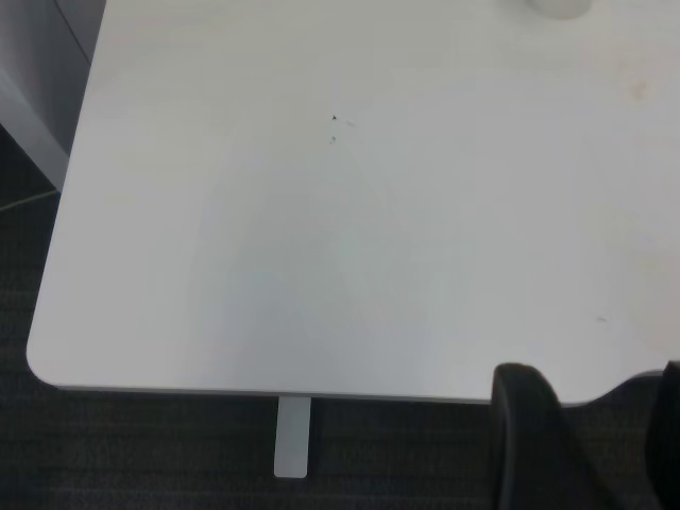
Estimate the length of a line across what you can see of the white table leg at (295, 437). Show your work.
Actual size ≈ 6.3 cm
Edges: (276, 436), (308, 438)
Size in the image = √((308 - 276)² + (438 - 436)²) = 32 px
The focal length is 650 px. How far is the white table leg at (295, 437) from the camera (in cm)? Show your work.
Depth = focal length · actual size / size in the image = 650 · 6.3 / 32 = 128.0 cm
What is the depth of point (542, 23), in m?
0.596
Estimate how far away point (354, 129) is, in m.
0.557
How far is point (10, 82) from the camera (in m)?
0.541
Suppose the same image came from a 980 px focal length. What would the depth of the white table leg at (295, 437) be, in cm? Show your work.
Depth = focal length · actual size / size in the image = 980 · 6.3 / 32 = 192.9 cm
